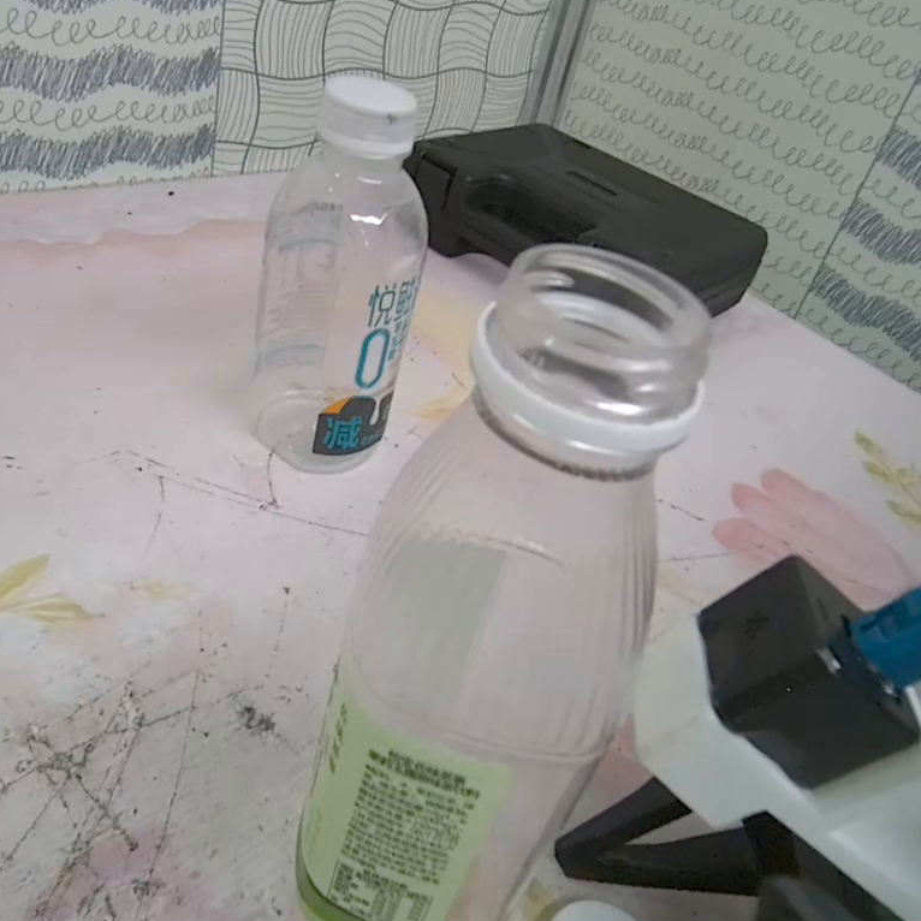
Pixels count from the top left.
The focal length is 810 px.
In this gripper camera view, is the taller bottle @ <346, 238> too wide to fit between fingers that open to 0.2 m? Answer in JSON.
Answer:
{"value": false}
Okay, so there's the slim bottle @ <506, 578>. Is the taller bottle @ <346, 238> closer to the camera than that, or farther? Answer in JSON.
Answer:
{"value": "farther"}
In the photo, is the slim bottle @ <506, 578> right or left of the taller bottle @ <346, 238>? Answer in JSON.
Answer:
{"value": "right"}
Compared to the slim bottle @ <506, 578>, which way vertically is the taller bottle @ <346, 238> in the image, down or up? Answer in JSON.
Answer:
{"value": "up"}
